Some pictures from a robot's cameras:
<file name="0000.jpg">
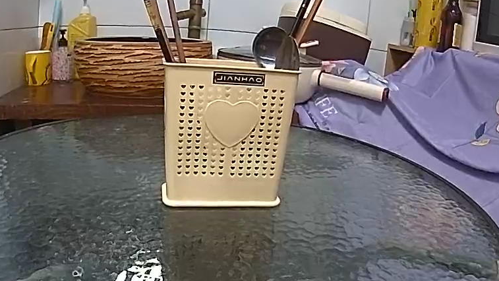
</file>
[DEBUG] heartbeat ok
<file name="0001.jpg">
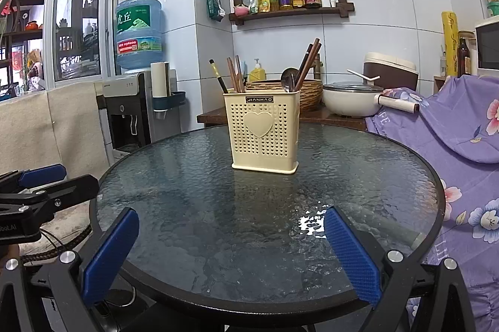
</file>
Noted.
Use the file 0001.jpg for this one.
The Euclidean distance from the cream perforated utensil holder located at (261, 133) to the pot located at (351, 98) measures 583 mm.
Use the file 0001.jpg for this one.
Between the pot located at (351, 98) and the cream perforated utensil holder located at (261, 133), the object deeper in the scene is the pot.
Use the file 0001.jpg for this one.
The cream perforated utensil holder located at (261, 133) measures 136 mm across.
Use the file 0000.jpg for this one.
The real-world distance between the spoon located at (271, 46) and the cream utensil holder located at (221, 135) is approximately 125 mm.
